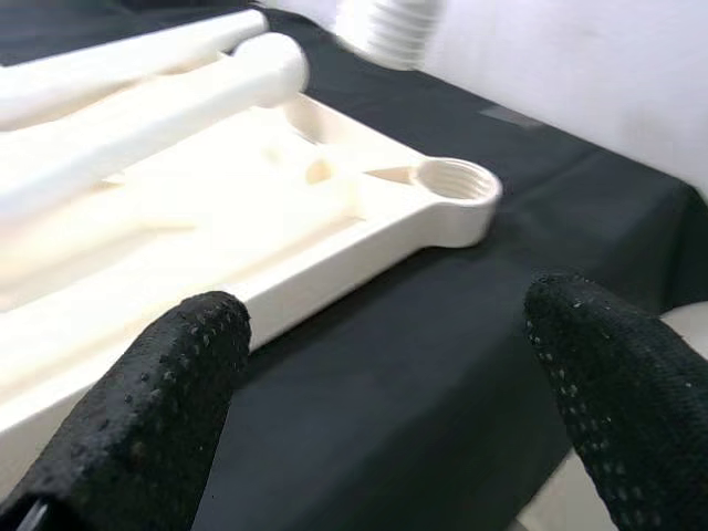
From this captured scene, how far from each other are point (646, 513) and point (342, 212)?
0.214 m

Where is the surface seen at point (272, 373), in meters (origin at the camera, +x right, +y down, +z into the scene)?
(-0.035, 0.044, 0.185)

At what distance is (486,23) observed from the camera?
45.4cm

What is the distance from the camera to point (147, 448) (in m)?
0.058

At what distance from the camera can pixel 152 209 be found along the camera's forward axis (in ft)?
0.810

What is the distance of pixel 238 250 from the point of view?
220 mm

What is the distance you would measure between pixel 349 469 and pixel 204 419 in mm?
103

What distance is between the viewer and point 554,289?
90 millimetres

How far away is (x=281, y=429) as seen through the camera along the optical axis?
0.542 ft

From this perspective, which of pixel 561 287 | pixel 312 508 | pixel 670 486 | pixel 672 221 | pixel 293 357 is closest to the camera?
pixel 670 486

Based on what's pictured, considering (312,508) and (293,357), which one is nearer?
(312,508)

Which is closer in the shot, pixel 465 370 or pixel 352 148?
pixel 465 370

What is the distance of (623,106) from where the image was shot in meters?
0.393

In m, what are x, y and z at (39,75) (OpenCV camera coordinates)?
(-0.211, -0.128, 0.297)

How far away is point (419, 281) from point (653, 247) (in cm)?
21.0

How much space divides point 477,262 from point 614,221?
0.122 m

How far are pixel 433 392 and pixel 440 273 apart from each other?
2.93 inches

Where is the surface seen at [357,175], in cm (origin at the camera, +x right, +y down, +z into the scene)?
(0.1, -5.3, 26.2)

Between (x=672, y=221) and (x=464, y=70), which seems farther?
(x=464, y=70)

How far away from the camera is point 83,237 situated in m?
0.225

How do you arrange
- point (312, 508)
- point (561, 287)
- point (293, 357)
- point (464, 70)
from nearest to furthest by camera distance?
point (561, 287) < point (312, 508) < point (293, 357) < point (464, 70)

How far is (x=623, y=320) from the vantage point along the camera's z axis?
7.4 centimetres
